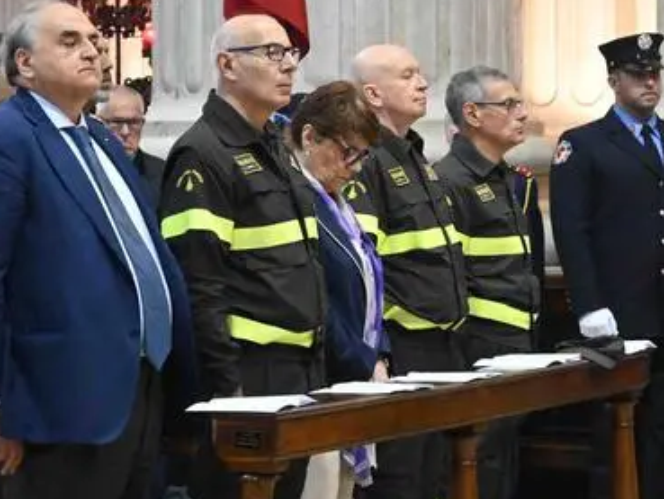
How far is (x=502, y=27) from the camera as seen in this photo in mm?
9159

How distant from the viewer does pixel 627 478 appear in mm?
6996

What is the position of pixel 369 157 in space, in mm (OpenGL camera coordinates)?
(103, 249, -6807)

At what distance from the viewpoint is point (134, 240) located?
519 centimetres

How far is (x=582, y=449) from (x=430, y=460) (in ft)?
5.99

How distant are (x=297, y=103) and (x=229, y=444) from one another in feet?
6.94

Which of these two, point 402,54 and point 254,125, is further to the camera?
point 402,54

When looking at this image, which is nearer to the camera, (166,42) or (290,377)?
(290,377)

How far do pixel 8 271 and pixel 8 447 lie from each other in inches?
13.9

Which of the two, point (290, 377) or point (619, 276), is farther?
point (619, 276)

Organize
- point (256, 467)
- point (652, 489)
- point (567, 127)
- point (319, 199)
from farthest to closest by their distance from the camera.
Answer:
point (567, 127) > point (652, 489) > point (319, 199) > point (256, 467)

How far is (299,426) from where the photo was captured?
515 cm

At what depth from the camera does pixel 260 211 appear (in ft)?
18.7

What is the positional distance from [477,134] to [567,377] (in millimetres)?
1020

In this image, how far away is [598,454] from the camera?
26.6ft

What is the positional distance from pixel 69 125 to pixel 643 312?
3.27 metres

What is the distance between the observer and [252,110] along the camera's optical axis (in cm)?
576

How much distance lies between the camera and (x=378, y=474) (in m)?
6.46

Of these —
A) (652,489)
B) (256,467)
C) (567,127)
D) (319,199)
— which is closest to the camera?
(256,467)

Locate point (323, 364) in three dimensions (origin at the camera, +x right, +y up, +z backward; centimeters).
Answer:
(-2, -27, -590)

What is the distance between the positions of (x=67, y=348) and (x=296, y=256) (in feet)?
2.85

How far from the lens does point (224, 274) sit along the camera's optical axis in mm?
5602

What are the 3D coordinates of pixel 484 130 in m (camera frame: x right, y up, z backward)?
(0.45, 0.35, -7.30)
